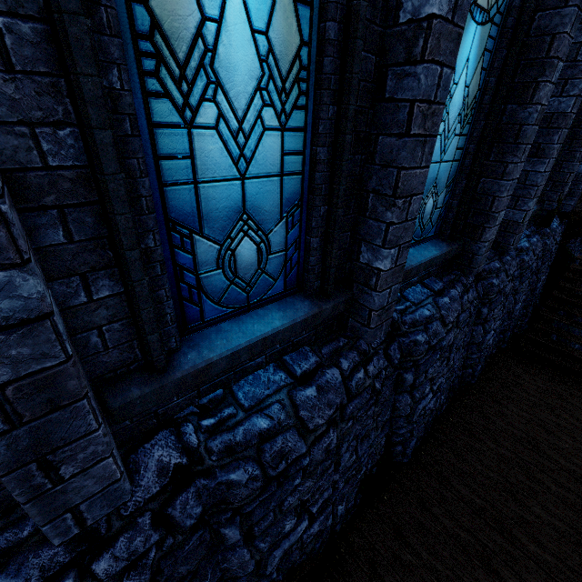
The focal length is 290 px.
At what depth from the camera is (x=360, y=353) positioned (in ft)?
11.9

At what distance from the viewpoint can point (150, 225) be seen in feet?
5.69

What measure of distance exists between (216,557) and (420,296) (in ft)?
13.3

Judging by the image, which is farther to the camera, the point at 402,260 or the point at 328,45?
the point at 402,260

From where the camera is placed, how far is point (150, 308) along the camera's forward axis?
183cm

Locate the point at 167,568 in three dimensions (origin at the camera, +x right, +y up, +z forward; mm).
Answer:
(-976, -2200, 2305)

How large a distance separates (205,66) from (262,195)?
0.85m

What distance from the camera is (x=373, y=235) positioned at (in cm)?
292

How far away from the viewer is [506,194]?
14.9ft

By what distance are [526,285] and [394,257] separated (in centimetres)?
742

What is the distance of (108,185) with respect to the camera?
144cm

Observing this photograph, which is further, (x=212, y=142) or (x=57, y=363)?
(x=212, y=142)

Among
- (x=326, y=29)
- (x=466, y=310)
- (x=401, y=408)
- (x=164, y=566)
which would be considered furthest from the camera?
(x=466, y=310)

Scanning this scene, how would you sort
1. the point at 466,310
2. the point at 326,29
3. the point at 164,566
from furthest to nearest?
the point at 466,310
the point at 164,566
the point at 326,29

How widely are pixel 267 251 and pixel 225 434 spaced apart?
161 cm

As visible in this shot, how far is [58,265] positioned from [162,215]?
616 mm

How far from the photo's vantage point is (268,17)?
1771 millimetres

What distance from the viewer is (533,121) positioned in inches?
158

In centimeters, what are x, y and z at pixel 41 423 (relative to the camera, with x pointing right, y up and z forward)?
(-117, -62, 137)

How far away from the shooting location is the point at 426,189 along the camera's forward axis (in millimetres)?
3873

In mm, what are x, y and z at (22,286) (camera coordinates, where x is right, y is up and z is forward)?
(-1032, 16, 1117)

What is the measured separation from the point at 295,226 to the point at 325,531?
4.03 metres

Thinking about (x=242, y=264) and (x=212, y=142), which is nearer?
(x=212, y=142)
